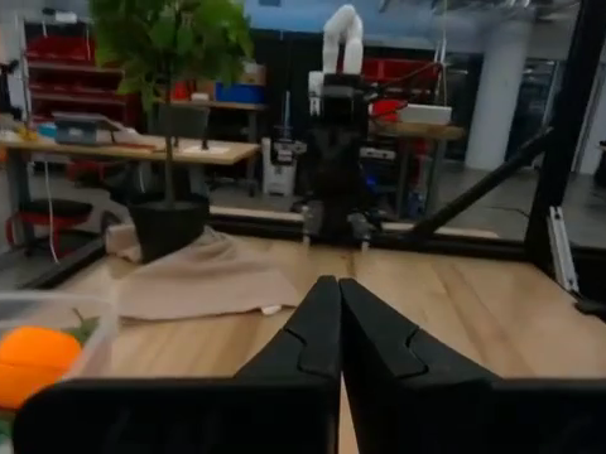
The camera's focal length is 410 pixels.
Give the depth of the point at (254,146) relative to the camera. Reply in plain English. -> The camera sees the point at (254,146) at a depth of 293.0 centimetres.
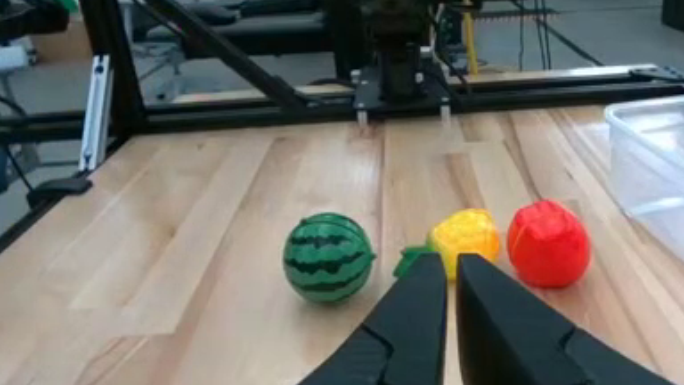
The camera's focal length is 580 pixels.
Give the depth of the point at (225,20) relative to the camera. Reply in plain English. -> The camera sees the point at (225,20) at a depth of 117.8 centimetres.
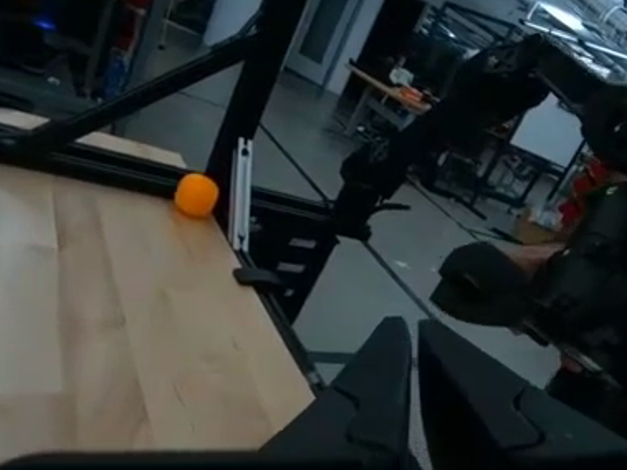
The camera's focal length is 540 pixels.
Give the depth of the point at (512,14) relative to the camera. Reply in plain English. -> The camera sees the point at (512,14) at a depth of 516.0 centimetres.
